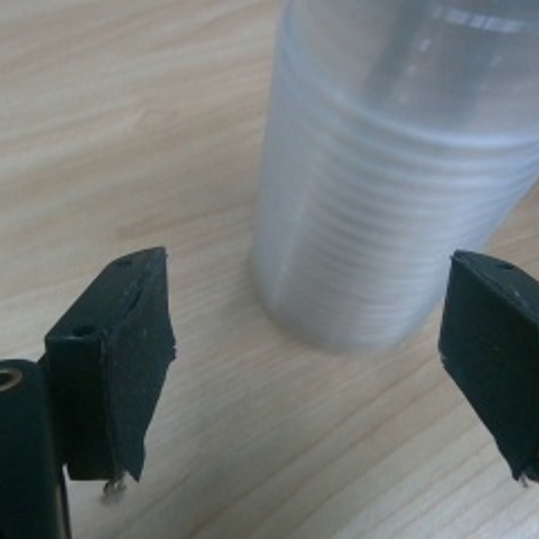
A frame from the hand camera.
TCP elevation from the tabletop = 2.3 inches
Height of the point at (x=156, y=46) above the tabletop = 0.0 inches
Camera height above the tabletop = 6.1 inches
